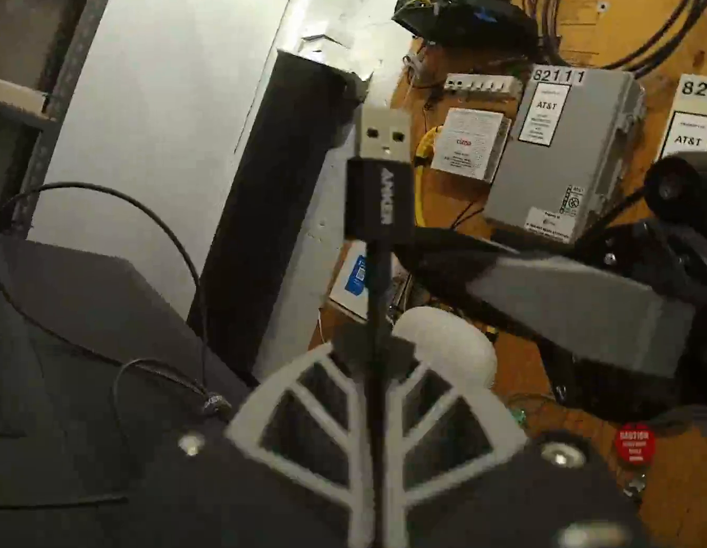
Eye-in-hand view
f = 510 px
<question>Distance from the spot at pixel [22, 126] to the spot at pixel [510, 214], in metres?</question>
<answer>approximately 1.358 metres</answer>
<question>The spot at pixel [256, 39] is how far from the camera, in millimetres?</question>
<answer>approximately 1725 millimetres</answer>
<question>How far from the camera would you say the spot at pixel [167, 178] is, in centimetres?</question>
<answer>approximately 170.3 centimetres</answer>
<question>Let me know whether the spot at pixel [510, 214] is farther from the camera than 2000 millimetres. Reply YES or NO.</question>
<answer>NO</answer>
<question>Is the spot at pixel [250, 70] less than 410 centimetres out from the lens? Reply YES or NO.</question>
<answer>YES</answer>
